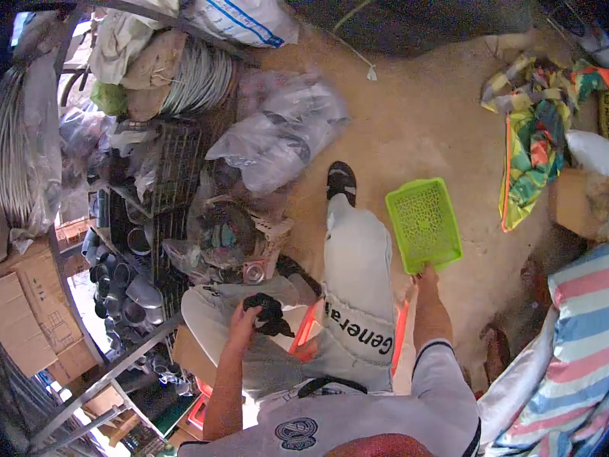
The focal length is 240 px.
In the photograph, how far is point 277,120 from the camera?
65.4cm

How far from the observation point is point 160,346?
103.9 centimetres

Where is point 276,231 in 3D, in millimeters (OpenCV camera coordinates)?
(-103, 10, 856)

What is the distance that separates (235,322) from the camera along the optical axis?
1.611 ft

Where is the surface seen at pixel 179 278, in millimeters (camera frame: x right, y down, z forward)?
(-527, 206, 873)

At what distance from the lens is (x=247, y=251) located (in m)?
0.808

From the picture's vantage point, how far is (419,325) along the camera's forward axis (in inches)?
17.81

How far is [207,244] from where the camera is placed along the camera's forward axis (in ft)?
2.697

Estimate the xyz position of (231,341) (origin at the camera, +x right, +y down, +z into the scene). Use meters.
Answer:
(-0.160, 0.246, 0.454)

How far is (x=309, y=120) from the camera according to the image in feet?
2.223

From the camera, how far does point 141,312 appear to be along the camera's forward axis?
93.4 cm

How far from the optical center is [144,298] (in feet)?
2.969
